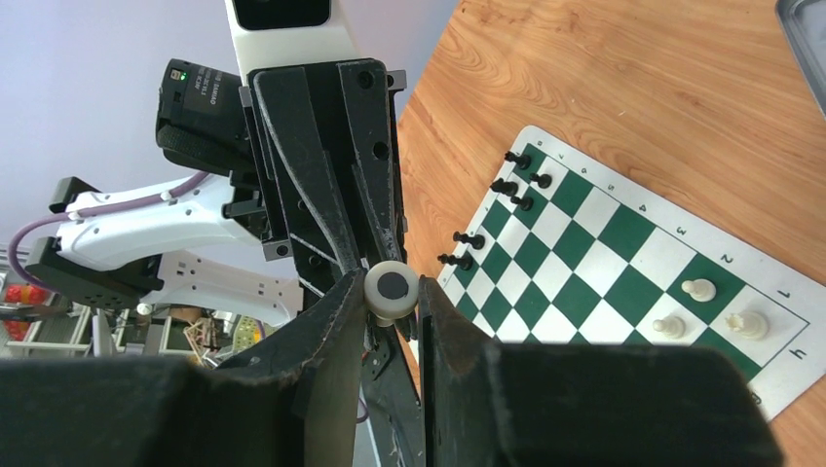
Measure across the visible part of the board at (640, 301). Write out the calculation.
Actual size: about 33.4 cm
Opposite edges: (477, 211), (801, 391)
Size in pixels = sqrt((801 - 477)^2 + (391 - 211)^2) = 371 px
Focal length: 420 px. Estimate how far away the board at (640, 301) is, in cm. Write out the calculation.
Depth = focal length * actual size / size in pixels = 420 * 33.4 / 371 = 37.8 cm
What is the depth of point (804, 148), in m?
0.263
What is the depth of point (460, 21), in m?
0.669
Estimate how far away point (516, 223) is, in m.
0.464
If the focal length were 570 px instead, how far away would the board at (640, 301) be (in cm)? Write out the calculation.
Depth = focal length * actual size / size in pixels = 570 * 33.4 / 371 = 51.3 cm
